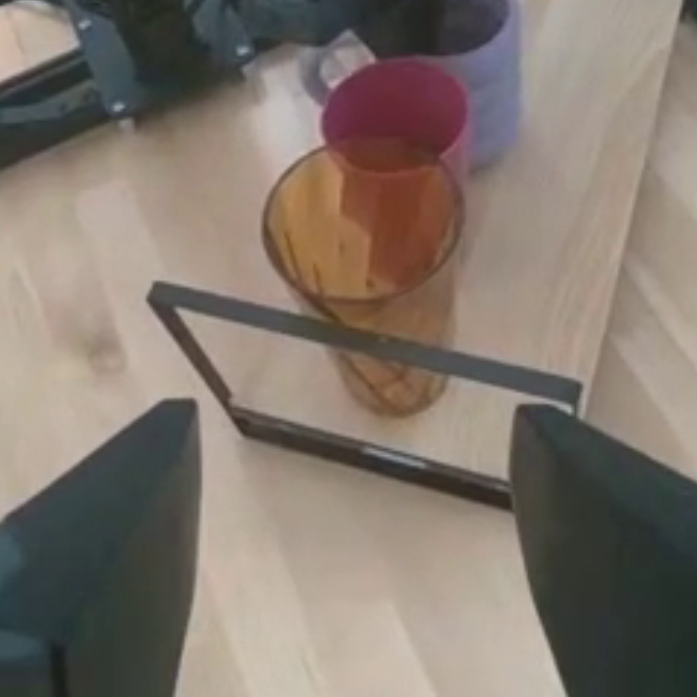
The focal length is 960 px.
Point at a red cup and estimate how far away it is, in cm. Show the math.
Pixel: (402, 98)
Opposite edges: (331, 90), (467, 127)
Span in pixels = √((467 − 331)² + (127 − 90)²) = 141 px
Real span ≈ 7.4 cm
Depth = focal length × real span ÷ span in pixels = 960 × 7.4 ÷ 141 = 50.4 cm
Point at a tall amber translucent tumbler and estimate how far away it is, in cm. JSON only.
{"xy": [361, 215], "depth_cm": 49.1}
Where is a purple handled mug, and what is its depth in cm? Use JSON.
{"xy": [478, 60], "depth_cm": 52.7}
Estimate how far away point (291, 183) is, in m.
0.453
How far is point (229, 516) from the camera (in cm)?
58.2
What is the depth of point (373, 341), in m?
0.429
